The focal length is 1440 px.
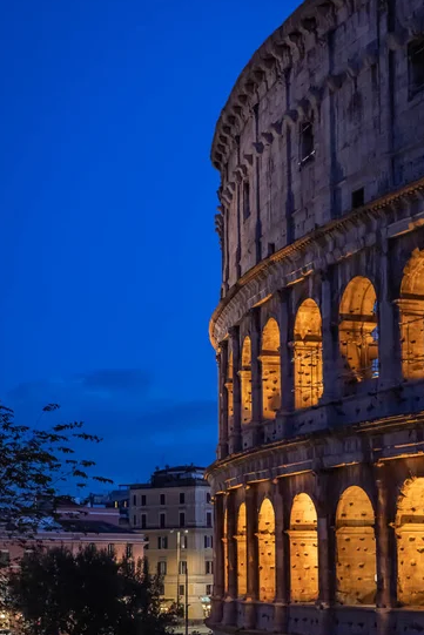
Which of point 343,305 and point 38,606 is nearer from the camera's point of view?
point 343,305

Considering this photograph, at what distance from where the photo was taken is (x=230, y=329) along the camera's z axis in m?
41.6

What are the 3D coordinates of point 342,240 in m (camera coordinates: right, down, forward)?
(2.89, -1.72, 31.81)

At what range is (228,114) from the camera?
4237cm

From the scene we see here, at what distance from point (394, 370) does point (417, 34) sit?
691 cm

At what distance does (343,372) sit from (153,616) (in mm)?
30909

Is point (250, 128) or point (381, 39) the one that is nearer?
point (381, 39)

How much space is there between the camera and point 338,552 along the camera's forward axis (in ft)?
105

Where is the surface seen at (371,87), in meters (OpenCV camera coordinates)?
(3.49, -5.03, 31.37)

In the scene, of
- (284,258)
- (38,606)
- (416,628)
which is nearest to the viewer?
(416,628)

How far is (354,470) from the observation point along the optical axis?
31.0m

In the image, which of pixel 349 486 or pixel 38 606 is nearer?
pixel 349 486

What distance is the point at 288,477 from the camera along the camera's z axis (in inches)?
1367

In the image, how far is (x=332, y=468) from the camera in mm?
31893

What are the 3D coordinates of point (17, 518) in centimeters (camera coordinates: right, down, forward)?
(-328, 338, 2417)

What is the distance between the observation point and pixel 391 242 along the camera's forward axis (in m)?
29.9

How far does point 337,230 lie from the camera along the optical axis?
31891 millimetres

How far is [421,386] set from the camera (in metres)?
28.4

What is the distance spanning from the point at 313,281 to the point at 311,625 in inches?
312

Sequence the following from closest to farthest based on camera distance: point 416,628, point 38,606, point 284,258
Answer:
1. point 416,628
2. point 284,258
3. point 38,606

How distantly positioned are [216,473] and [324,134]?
506 inches

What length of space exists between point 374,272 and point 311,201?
432 cm

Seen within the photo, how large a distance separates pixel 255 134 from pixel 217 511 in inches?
446
